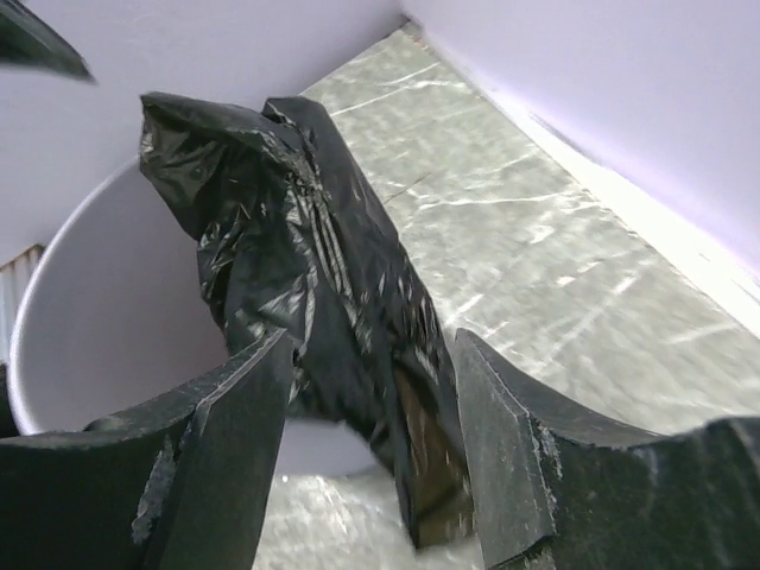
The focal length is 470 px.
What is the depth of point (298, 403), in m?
0.219
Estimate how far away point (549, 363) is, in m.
0.460
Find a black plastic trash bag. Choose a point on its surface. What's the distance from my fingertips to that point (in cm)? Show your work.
Where the fingertips would meet: pixel (372, 340), depth ≈ 14.9 cm
Black plastic trash bag: pixel (302, 254), depth ≈ 23.6 cm
Ahead = object depth − fingertip depth = 23.6 − 14.9 = 8.7 cm
Right of the fingertips ≈ -3.8 cm
Down from the fingertips ≈ -3.2 cm
Straight-line distance = √(ahead² + right² + down²) = √(8.7² + (-3.8)² + (-3.2)²) = 10.0 cm
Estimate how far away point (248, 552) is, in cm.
10.5
